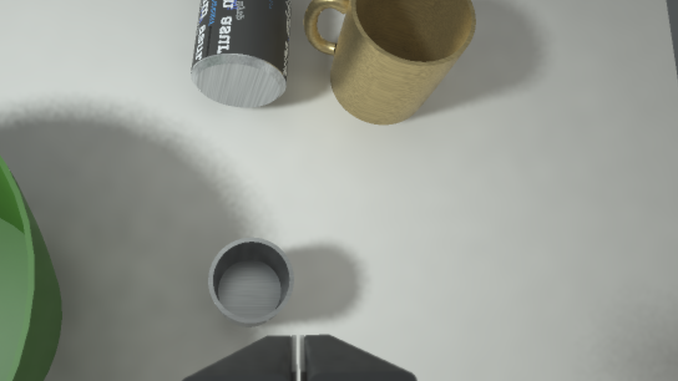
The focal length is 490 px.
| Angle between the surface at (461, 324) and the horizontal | 0° |
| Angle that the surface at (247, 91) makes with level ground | 90° |
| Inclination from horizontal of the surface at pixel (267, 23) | 30° |
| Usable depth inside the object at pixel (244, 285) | 5.3 centimeters |
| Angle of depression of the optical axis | 68° |
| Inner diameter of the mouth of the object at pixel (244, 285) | 4.3 centimeters |
